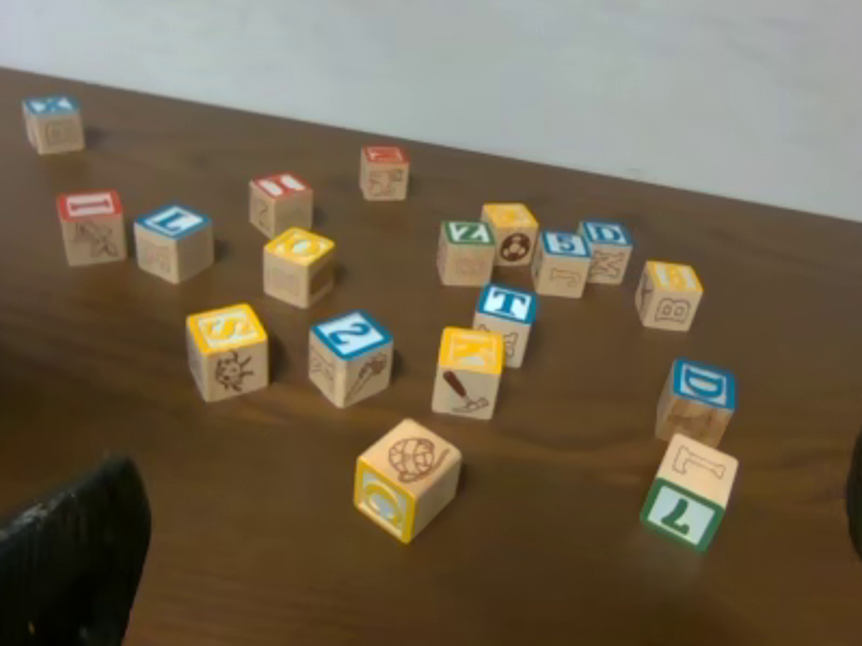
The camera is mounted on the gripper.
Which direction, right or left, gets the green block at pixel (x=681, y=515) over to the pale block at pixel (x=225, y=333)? left
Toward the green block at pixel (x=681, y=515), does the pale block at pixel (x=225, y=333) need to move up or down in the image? down
